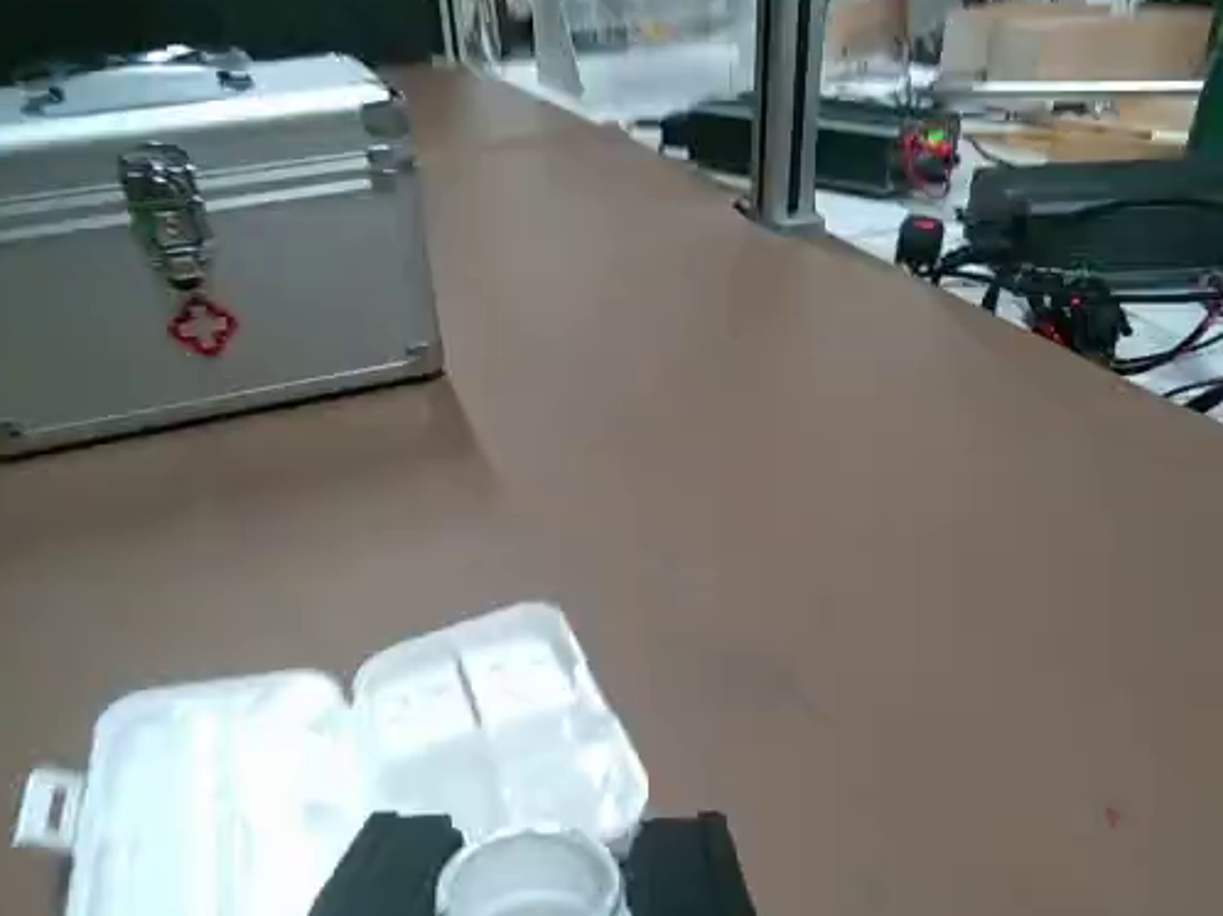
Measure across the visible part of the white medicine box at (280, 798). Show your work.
Real size ≈ 15.3 cm
Edges: (72, 857), (609, 707)
Apparent size = √((609 - 72)² + (857 - 707)²) = 558 px
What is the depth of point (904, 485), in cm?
43.7
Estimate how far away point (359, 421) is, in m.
0.518
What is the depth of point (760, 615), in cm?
36.4
